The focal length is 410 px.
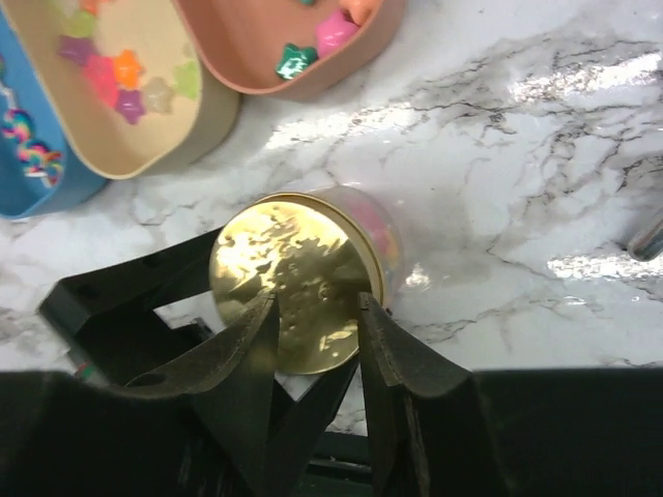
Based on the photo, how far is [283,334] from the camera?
0.619ft

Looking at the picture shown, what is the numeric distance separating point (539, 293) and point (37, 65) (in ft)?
1.003

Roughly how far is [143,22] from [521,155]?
0.232 metres

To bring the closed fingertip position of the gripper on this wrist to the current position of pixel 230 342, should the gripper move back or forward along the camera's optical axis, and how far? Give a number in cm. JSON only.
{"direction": "back", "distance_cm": 5.2}

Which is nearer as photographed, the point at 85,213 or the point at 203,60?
the point at 203,60

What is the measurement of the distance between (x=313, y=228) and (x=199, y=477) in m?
0.118

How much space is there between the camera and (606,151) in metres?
0.184

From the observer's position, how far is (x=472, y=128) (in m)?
0.201

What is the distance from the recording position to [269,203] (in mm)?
174

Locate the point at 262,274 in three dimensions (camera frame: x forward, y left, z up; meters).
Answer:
(0.184, 0.032, -0.011)

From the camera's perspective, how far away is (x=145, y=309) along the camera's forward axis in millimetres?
185

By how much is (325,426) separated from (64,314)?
117 mm

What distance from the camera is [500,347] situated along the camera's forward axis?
220 mm

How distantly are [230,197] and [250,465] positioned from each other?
194 millimetres

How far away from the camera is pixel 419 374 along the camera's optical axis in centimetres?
7.7

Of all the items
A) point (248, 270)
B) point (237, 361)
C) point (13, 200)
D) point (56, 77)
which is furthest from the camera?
point (13, 200)

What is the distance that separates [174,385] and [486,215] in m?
0.179

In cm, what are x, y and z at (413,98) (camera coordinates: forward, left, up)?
(20.7, -4.1, 7.8)

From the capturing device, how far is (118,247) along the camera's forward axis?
30.0 cm

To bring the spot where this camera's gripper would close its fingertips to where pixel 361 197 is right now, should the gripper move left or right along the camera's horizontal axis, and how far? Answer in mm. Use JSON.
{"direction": "right", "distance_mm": 20}

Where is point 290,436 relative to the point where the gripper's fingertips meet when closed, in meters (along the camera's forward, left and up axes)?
(0.022, 0.012, -0.059)

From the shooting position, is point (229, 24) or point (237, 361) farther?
point (229, 24)

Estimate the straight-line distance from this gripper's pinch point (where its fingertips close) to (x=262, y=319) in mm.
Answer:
37

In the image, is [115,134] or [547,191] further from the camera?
[115,134]

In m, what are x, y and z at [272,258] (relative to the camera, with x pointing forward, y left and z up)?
(0.180, 0.027, -0.003)

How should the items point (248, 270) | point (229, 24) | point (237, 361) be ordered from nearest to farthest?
point (237, 361) → point (248, 270) → point (229, 24)

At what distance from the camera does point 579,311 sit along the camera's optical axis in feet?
0.665
